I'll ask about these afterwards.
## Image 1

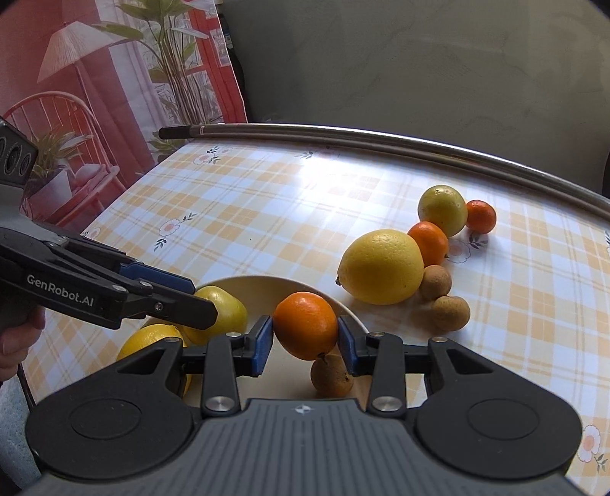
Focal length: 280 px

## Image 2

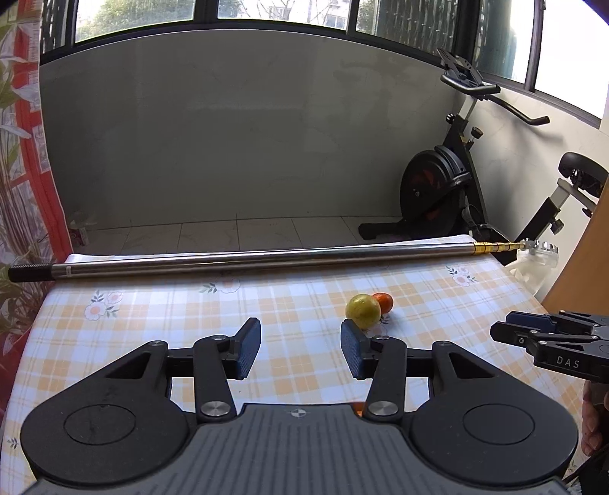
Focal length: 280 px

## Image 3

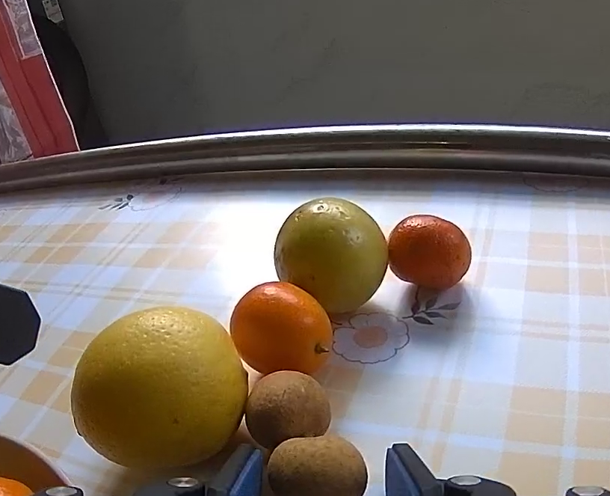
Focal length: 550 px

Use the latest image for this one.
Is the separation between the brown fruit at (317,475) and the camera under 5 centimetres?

No.

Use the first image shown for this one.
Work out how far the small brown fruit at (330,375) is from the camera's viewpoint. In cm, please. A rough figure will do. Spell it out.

Sixteen centimetres.

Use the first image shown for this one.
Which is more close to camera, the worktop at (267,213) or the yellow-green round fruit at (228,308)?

The yellow-green round fruit.

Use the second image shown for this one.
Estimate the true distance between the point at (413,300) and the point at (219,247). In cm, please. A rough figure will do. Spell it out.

One hundred four centimetres.

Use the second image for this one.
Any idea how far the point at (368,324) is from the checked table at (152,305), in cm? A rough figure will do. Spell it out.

Thirty centimetres.

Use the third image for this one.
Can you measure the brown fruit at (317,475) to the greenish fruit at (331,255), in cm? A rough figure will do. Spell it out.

Ten centimetres.

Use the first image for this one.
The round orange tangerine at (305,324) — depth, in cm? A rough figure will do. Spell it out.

Thirteen centimetres.

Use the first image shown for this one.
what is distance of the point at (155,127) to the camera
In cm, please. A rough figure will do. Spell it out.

Seventy-three centimetres.

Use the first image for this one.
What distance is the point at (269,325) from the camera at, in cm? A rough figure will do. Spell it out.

Thirteen centimetres.

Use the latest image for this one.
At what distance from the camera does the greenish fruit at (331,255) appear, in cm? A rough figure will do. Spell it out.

Twenty-one centimetres.

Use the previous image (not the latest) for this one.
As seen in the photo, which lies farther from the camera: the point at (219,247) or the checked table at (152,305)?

The point at (219,247).

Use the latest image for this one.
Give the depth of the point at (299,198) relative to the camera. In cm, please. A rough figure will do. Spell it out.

Thirty-four centimetres.

